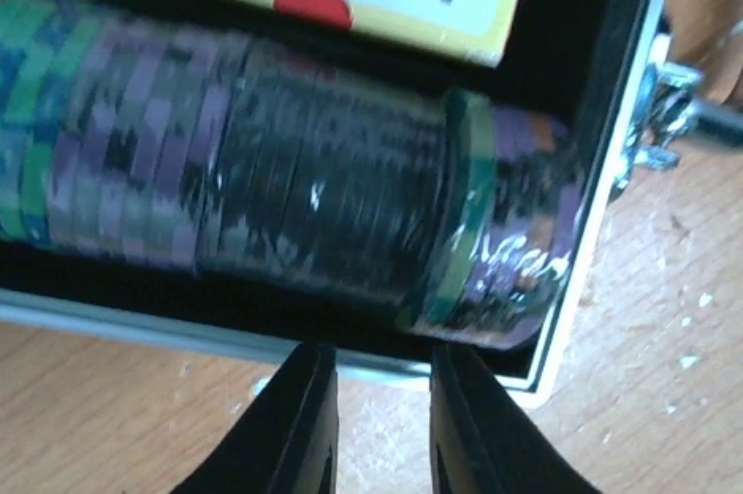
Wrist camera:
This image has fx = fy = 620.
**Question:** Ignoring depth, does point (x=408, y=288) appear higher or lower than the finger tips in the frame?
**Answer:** Higher

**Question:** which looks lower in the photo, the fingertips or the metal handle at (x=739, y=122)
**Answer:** The fingertips

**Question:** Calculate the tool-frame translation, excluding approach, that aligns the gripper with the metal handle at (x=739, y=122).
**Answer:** 0.067 meters to the right, 0.028 meters up

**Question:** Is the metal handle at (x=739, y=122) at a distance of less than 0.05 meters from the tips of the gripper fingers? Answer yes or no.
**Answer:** No

